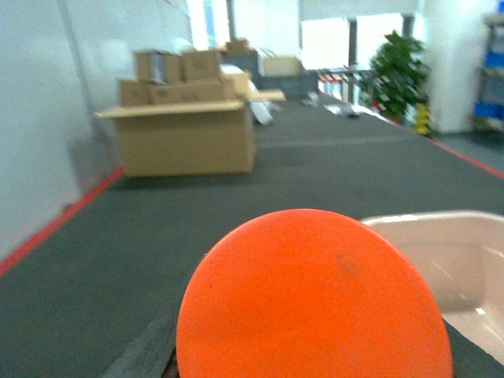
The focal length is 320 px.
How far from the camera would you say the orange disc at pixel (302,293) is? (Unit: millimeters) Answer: 63mm or so.
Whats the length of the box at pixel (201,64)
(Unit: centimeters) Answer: Probably 12.3cm.
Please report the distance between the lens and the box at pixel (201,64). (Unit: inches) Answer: About 41.1in from the camera.
